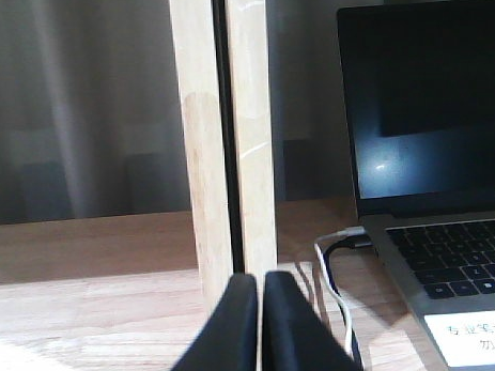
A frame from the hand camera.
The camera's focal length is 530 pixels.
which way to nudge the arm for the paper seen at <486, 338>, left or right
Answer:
Right.
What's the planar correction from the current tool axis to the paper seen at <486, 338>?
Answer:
Right by 15.0 centimeters, down by 15.1 centimeters.
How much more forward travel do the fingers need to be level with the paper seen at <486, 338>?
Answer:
17.7 centimeters.
